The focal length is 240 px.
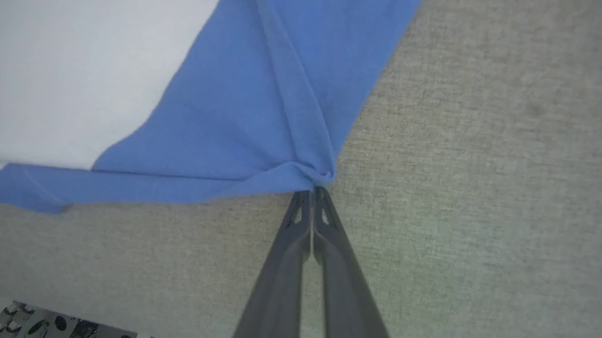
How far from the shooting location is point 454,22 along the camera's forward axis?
0.310 ft

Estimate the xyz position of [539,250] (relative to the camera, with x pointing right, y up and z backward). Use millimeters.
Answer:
(107, -36, -102)

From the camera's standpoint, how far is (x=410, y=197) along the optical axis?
0.103m

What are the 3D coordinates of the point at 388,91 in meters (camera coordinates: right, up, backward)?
(0.037, 0.033, -0.100)

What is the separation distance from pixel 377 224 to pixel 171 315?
12.3 cm

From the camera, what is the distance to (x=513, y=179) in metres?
0.100

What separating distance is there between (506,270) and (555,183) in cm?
4.4

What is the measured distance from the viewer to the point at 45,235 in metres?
0.133

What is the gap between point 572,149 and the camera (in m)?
0.093

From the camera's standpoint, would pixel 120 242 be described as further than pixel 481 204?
Yes

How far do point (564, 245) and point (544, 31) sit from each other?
0.093 meters

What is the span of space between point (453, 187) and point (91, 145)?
17.0 cm

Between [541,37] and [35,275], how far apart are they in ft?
0.953

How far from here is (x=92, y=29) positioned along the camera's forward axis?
11.2 centimetres

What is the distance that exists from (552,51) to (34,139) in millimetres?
247

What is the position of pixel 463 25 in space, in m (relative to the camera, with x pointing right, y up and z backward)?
(0.065, 0.058, -0.094)

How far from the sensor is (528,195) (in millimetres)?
100

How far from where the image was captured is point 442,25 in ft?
0.312

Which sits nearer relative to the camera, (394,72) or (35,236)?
(394,72)

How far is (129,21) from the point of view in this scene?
0.108m

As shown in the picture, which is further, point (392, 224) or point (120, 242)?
point (120, 242)
